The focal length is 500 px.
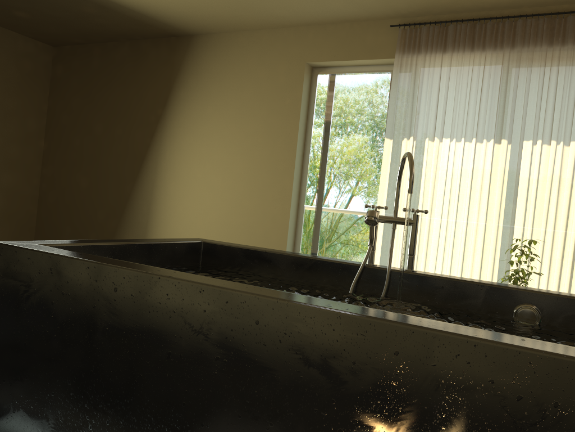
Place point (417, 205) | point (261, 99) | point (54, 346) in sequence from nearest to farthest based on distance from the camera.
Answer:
point (54, 346) → point (417, 205) → point (261, 99)

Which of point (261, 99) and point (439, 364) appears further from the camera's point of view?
point (261, 99)

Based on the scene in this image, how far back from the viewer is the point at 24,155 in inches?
239

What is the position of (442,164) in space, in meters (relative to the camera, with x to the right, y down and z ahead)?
(1.26, -0.35, 4.03)

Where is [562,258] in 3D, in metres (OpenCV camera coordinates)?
(1.99, 0.36, 3.61)

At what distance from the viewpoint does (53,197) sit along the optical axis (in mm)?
6175

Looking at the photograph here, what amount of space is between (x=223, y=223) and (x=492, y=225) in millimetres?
2521

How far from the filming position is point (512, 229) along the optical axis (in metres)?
3.76

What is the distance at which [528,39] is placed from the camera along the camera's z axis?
377 cm

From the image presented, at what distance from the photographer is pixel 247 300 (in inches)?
45.0

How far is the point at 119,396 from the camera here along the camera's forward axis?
1.31 m

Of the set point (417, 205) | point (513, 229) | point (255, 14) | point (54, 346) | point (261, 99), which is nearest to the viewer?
point (54, 346)

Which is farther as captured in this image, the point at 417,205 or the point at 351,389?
the point at 417,205

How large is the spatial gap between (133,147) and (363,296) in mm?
4333

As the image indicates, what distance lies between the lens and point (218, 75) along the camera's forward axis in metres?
5.12

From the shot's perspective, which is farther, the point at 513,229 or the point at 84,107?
the point at 84,107

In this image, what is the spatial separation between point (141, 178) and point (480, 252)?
11.8ft

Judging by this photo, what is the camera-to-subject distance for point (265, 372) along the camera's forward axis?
3.65 feet

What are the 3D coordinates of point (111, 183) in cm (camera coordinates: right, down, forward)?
(-203, -29, 574)

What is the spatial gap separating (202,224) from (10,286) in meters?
3.60

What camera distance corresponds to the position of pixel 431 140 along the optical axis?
13.3 ft

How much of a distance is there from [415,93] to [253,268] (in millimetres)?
2573

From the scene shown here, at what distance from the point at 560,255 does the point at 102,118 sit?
492 centimetres
